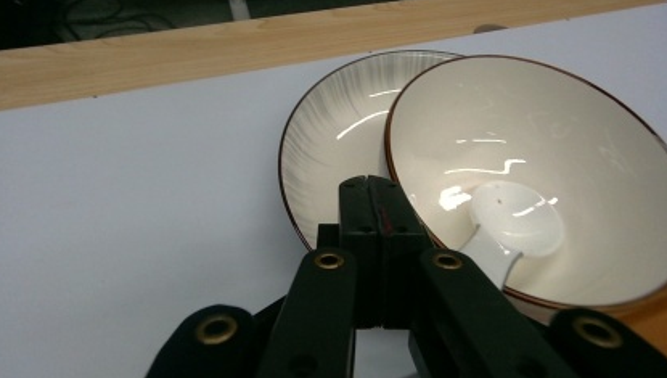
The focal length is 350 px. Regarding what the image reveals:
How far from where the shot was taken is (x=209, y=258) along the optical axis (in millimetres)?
173

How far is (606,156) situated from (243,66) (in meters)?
0.252

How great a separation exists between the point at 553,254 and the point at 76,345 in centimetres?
21.0

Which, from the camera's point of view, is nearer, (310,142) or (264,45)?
(310,142)

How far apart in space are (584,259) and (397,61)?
0.155m

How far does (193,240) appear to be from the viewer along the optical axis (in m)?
0.178

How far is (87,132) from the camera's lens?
8.31 inches

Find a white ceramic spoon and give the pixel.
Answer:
[508,230]

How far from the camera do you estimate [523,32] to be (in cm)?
31.2

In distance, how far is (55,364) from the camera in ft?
0.467

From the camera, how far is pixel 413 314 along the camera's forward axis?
0.258 feet

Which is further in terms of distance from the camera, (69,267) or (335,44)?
(335,44)

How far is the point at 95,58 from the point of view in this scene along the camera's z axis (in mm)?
278

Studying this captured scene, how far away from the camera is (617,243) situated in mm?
137

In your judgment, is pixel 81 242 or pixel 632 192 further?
pixel 81 242

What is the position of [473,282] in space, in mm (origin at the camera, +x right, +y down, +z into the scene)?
(27, 18, 67)

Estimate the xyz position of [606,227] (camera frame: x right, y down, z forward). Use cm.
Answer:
(11.5, 1.6, 14.5)

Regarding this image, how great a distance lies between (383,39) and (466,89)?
0.619ft
